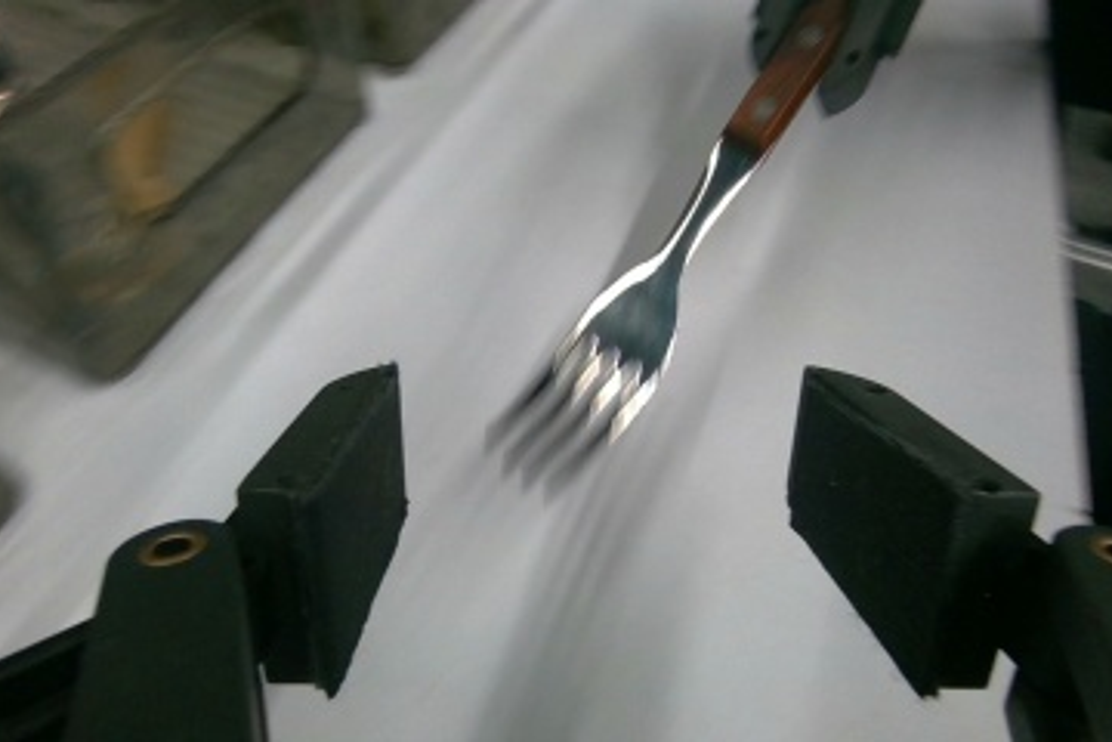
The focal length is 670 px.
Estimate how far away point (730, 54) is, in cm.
30.6
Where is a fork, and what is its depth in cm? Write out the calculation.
Pixel: (597, 381)
Endpoints: (545, 453), (833, 58)
Size in the image = sqrt((833 - 545)^2 + (453 - 58)^2) = 489 px
Real size: about 13.7 cm
Depth = focal length * real size / size in the image = 670 * 13.7 / 489 = 18.8 cm
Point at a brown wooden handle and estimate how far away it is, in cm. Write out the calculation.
Pixel: (783, 85)
Endpoints: (772, 59), (813, 86)
Size in the image = sqrt((813 - 772)^2 + (86 - 59)^2) = 49 px
Real size: about 1.4 cm
Depth = focal length * real size / size in the image = 670 * 1.4 / 49 = 19.1 cm
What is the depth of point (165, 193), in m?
0.18
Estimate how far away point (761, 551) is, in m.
0.17
